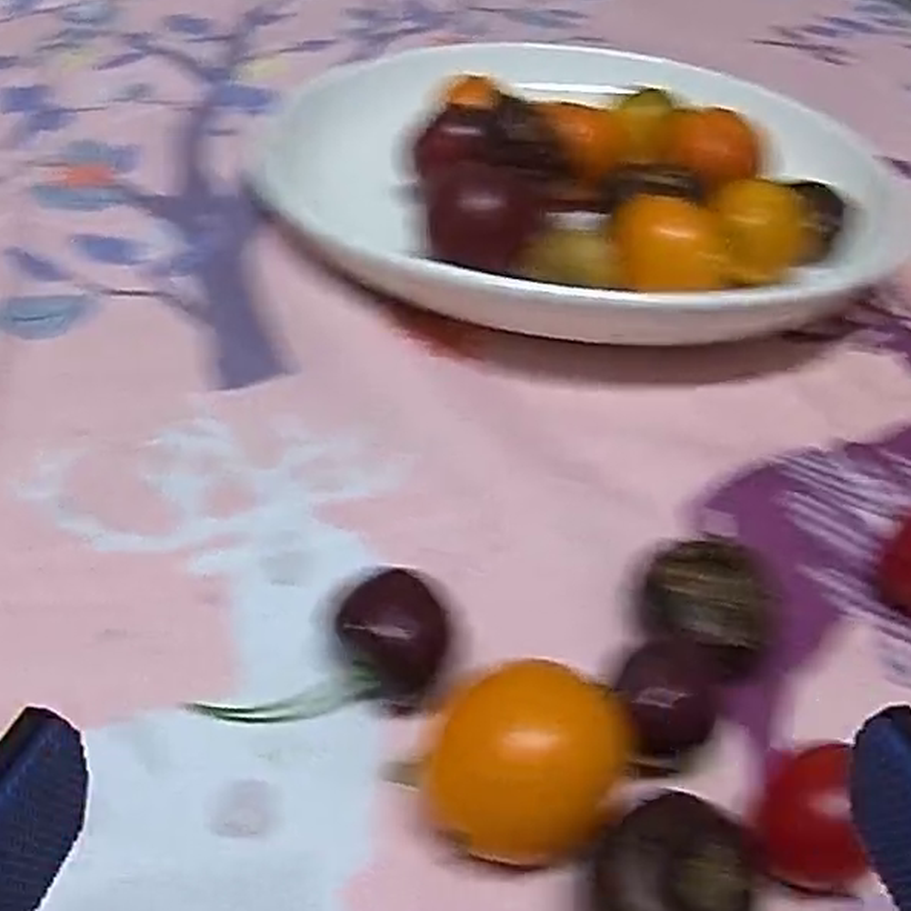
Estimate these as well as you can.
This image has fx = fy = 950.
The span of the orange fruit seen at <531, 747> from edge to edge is 3.3 centimeters.
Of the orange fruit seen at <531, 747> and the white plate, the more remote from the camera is the white plate.
